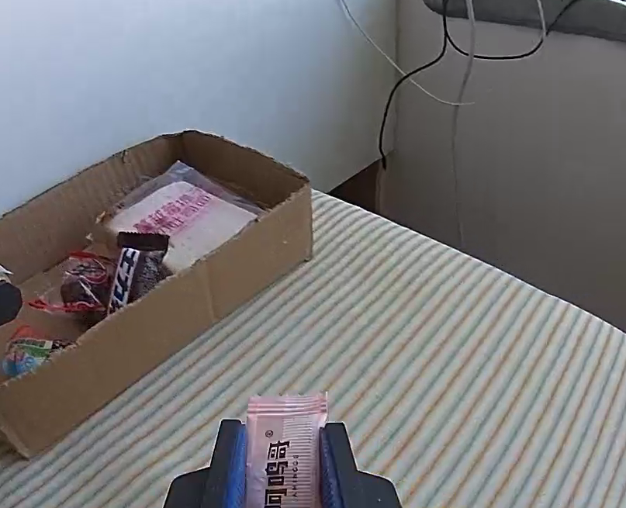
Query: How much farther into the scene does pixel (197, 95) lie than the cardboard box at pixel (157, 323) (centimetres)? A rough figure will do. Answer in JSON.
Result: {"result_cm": 18}
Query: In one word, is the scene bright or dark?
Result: Bright
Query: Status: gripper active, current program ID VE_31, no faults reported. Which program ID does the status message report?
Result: VE_31
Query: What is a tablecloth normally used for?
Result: It covers a table to protect it or make it look nicer.
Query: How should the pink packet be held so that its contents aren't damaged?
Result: Grip it gently by its sides without squeezing hard.
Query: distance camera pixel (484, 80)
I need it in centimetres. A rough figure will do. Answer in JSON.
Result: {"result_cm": 57}
